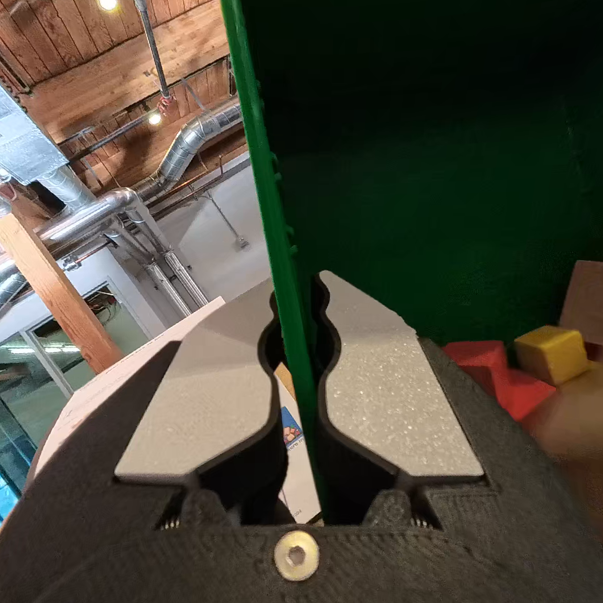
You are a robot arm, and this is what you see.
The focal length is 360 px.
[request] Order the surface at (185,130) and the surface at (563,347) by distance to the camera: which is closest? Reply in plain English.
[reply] For the surface at (185,130) versus the surface at (563,347), closer to the camera is the surface at (563,347).
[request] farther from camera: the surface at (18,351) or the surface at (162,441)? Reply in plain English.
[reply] Between the surface at (162,441) and the surface at (18,351), the one that lies farther from the camera is the surface at (18,351).
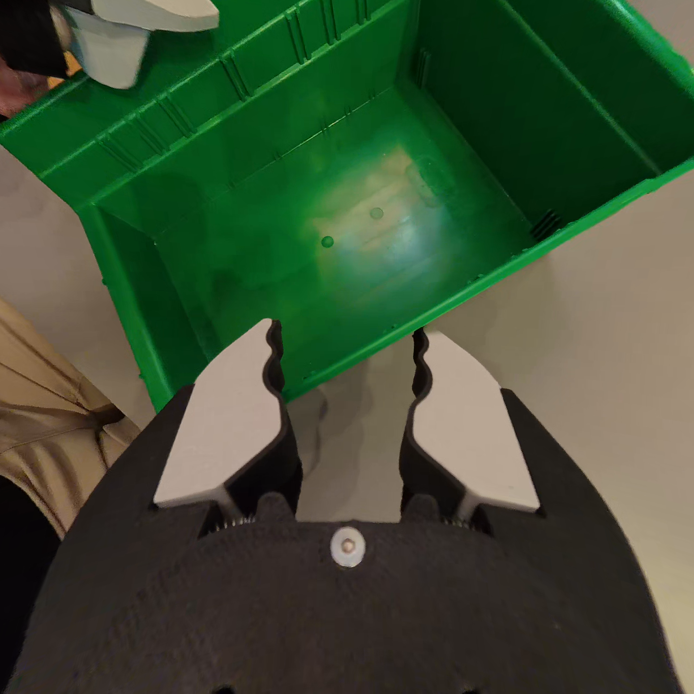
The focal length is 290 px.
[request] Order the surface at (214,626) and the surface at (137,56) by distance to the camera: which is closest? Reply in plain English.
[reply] For the surface at (214,626) versus the surface at (137,56), closer to the camera is the surface at (214,626).
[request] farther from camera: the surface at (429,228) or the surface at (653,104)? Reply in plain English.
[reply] Between the surface at (653,104) and the surface at (429,228), the one that lies farther from the camera is the surface at (429,228).
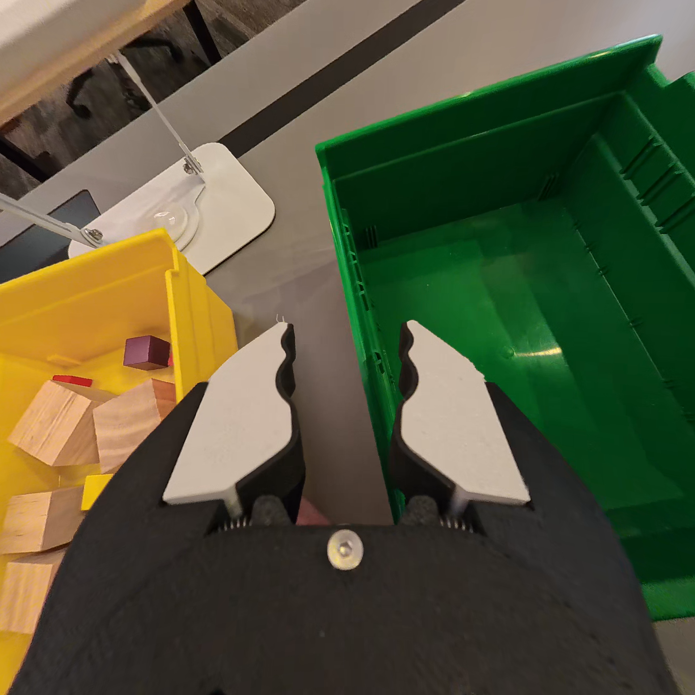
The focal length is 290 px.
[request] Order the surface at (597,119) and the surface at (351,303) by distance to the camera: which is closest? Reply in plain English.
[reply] For the surface at (597,119) versus the surface at (351,303), closer to the camera is the surface at (351,303).
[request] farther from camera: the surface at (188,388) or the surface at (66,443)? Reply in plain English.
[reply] Between the surface at (66,443) and the surface at (188,388), the one that lies farther from the camera is the surface at (66,443).
